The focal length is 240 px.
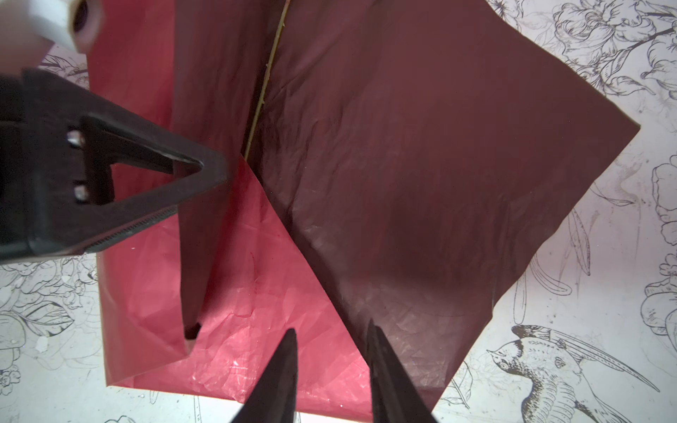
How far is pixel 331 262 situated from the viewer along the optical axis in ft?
0.65

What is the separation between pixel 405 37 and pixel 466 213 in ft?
0.55

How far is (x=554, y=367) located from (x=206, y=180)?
276mm

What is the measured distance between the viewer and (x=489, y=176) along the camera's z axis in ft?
0.67

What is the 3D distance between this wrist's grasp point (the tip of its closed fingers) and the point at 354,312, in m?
0.10

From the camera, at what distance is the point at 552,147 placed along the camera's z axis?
0.21 metres

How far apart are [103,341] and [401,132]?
0.30 meters

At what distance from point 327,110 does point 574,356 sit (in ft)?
0.90

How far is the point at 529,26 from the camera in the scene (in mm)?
229

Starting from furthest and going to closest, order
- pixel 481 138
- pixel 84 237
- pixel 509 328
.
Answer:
pixel 481 138, pixel 509 328, pixel 84 237

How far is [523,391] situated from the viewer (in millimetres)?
181

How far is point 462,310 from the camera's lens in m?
0.19

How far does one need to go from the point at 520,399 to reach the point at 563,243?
4.70 inches

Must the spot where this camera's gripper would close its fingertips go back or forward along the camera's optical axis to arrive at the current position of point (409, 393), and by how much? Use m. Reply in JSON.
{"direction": "back", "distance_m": 0.031}

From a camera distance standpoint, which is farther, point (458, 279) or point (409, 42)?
point (409, 42)

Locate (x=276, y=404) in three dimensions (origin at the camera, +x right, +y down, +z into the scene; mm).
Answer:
(-14, 48, 62)

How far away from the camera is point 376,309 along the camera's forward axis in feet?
0.63

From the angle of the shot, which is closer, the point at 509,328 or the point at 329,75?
the point at 509,328

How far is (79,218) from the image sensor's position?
91mm

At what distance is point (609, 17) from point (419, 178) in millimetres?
241

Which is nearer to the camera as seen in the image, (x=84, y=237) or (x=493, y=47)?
(x=84, y=237)

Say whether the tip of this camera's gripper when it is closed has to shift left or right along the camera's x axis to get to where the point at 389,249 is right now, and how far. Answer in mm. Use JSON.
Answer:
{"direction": "right", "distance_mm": 49}

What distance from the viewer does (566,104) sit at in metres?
0.21

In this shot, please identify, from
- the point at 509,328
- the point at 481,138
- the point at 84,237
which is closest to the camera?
the point at 84,237

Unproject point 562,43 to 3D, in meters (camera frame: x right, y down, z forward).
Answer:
(0.218, -0.144, 0.225)

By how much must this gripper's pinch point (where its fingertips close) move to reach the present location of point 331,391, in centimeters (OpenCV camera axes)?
(0.1, 8.0, 8.5)

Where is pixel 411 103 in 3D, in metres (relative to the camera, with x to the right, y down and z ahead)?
(0.073, -0.088, 0.218)
